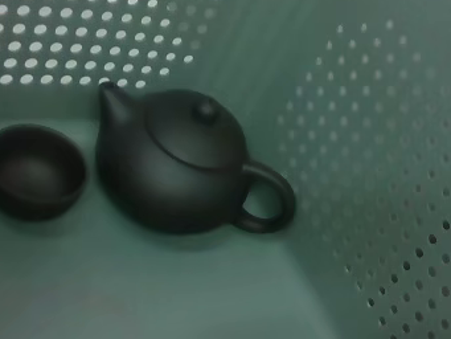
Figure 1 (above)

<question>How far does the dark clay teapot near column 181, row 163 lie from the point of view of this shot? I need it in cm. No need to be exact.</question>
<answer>38cm</answer>
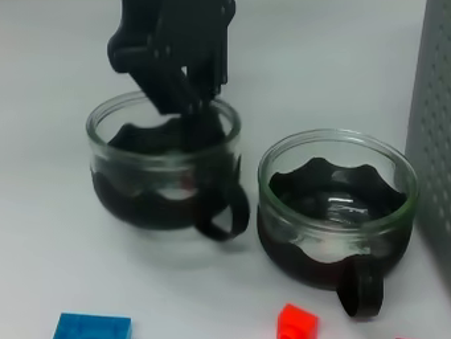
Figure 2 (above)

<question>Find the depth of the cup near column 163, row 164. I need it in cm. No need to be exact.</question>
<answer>36cm</answer>
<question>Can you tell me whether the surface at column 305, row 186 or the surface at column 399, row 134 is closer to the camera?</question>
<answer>the surface at column 305, row 186</answer>
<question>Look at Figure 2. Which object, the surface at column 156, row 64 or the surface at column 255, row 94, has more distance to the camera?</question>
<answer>the surface at column 255, row 94</answer>
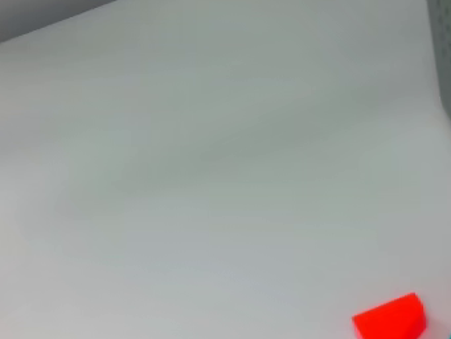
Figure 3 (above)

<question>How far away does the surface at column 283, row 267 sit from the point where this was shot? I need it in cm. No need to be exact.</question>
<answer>42cm</answer>
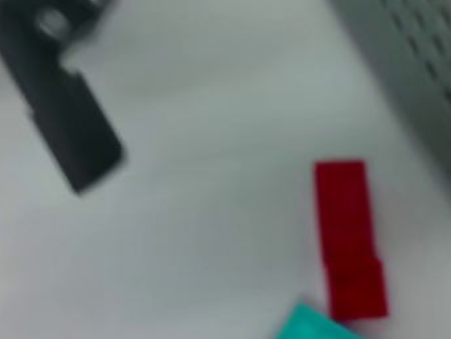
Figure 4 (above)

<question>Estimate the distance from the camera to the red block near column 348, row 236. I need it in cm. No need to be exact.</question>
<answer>23cm</answer>
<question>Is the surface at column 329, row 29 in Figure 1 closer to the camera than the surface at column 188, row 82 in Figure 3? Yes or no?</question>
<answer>yes</answer>
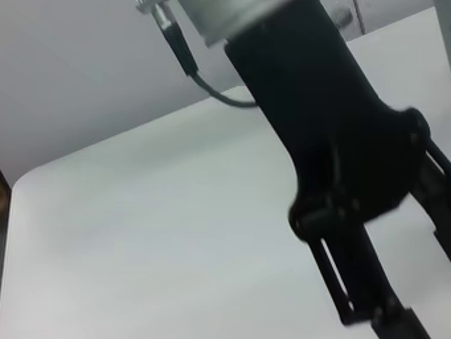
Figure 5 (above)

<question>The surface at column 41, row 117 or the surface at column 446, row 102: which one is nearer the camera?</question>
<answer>the surface at column 446, row 102</answer>
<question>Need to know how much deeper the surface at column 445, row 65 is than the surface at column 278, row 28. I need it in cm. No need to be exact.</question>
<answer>32cm</answer>
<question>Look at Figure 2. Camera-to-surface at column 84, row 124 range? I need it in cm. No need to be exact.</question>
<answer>49cm</answer>
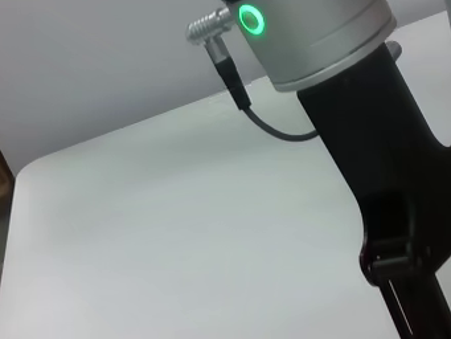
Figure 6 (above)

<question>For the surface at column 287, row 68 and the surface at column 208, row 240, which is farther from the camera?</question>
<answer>the surface at column 208, row 240</answer>
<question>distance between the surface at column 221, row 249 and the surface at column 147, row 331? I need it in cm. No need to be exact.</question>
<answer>8cm</answer>
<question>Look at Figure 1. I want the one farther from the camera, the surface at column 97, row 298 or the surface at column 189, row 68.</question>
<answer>the surface at column 189, row 68</answer>
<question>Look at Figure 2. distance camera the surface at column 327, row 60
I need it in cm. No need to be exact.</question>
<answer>55cm</answer>
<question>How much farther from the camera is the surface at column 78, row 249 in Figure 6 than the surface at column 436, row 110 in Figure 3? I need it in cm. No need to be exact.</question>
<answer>13cm</answer>
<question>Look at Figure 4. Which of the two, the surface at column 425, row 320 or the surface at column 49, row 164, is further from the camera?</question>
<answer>the surface at column 49, row 164</answer>
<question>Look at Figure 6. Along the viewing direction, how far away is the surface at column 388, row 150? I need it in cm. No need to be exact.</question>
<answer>34cm</answer>
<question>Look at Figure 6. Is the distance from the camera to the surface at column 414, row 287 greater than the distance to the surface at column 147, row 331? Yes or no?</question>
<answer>no</answer>
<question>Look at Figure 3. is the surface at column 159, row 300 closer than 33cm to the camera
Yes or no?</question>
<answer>no</answer>
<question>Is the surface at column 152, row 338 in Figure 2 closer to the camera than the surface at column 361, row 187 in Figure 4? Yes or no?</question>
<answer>no</answer>
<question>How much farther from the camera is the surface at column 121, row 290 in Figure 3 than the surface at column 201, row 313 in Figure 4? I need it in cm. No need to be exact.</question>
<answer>21cm</answer>
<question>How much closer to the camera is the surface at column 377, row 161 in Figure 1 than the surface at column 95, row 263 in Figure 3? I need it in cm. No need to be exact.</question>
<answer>9cm</answer>
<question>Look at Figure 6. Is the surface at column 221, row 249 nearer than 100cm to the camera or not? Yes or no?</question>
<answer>yes</answer>
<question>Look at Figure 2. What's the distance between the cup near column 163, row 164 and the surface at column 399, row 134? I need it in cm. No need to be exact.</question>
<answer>18cm</answer>
